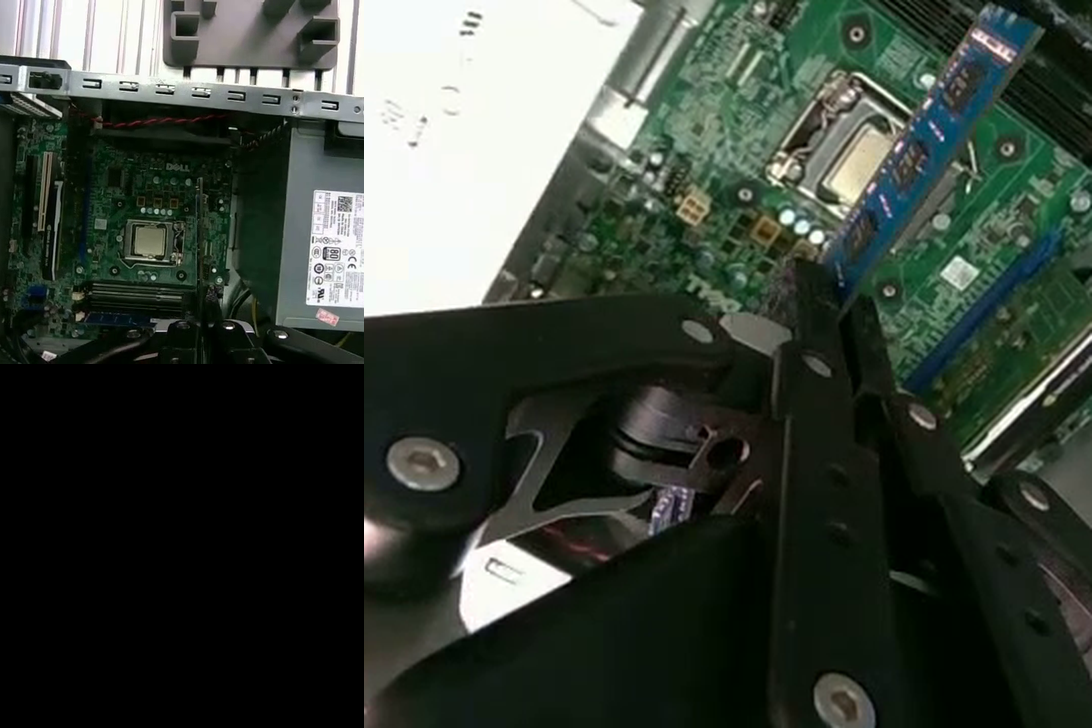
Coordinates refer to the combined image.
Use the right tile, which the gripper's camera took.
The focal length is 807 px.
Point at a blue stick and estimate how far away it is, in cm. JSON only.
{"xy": [928, 134], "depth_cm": 15.2}
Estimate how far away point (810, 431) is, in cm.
10.5
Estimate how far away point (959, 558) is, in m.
0.093
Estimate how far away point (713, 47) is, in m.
0.304
